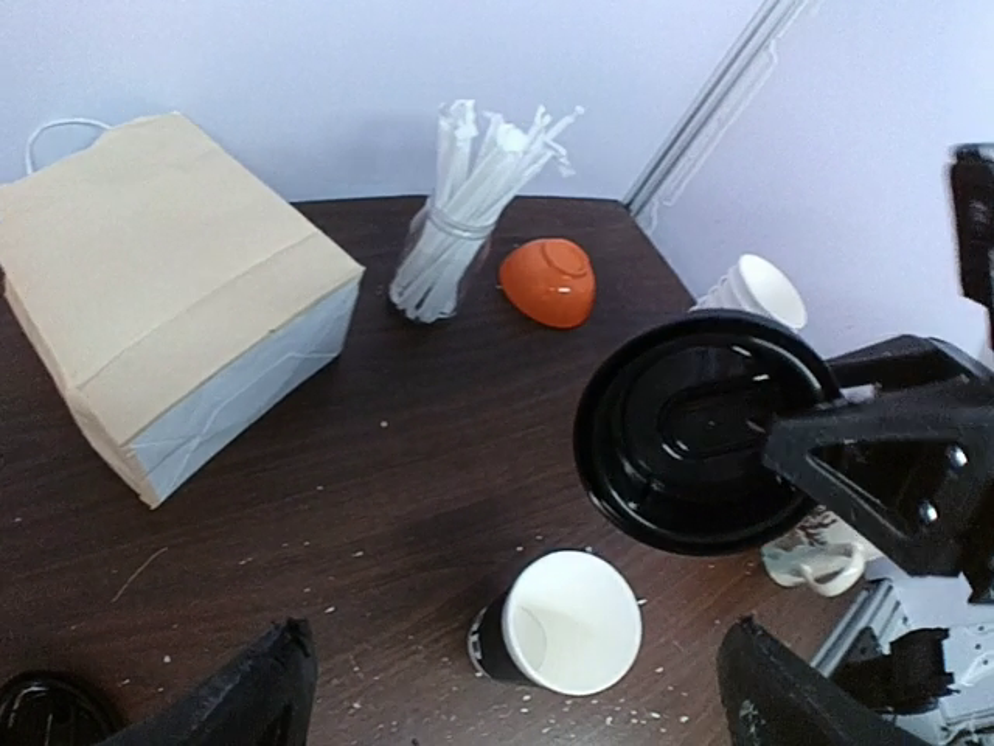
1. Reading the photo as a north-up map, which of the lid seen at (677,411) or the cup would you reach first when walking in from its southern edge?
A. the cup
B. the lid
A. the cup
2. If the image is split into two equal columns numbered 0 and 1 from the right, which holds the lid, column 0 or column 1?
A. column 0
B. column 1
A. column 0
